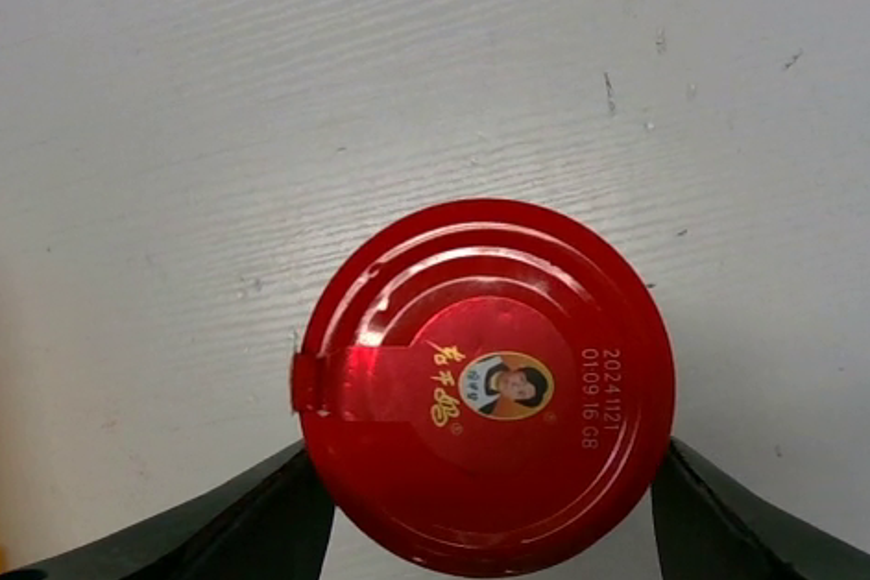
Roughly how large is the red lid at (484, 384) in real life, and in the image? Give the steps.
Physical span ≈ 6.3 cm
Edges: (402, 220), (570, 555)
Span in the image = √((570 - 402)² + (555 - 220)²) = 375 px
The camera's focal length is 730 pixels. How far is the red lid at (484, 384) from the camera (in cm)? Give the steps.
Distance = focal length · physical span / span in the image = 730 · 6.3 / 375 = 12.3 cm
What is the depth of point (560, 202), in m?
0.26
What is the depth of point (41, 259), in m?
0.26
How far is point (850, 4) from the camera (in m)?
0.25
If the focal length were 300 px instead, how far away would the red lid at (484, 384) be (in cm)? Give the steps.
Distance = focal length · physical span / span in the image = 300 · 6.3 / 375 = 5.0 cm
